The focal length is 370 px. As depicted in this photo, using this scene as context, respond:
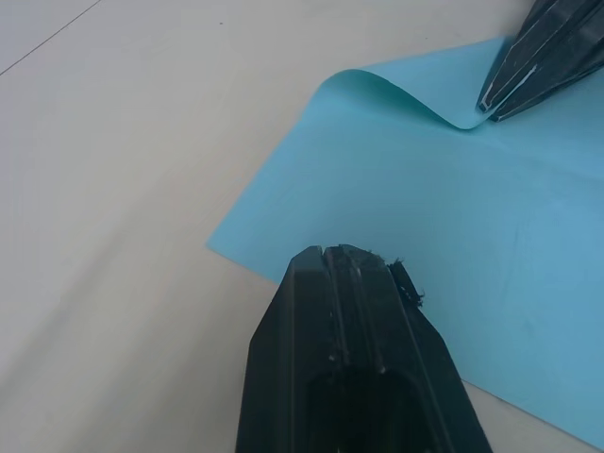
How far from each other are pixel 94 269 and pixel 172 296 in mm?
33

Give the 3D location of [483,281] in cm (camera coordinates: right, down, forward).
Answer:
(4.9, 1.5, 10.1)

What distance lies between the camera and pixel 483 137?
12.5 cm

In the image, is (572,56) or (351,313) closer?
(351,313)

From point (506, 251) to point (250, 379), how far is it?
0.08 meters

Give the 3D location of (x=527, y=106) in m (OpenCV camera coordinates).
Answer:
(0.075, -0.040, 0.122)

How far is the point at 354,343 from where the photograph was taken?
59mm

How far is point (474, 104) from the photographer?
0.12 metres

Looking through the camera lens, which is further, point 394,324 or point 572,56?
point 572,56

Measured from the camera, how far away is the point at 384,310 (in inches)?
2.48

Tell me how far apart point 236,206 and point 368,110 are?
60 millimetres

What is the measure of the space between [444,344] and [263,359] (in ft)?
0.10

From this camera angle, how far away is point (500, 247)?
10.5 centimetres

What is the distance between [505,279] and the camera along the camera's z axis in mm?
100

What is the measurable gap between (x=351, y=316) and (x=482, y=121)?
9.6cm

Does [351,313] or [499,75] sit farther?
[499,75]

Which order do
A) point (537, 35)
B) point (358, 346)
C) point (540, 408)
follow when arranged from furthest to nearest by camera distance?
point (537, 35)
point (540, 408)
point (358, 346)

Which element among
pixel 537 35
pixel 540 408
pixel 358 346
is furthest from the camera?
pixel 537 35

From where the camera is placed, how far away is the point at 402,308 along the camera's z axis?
64 mm

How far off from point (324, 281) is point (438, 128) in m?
0.09

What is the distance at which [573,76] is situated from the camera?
11.4 centimetres

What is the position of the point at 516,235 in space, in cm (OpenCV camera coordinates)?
(6.2, 0.3, 10.7)

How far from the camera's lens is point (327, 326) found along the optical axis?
6.1cm
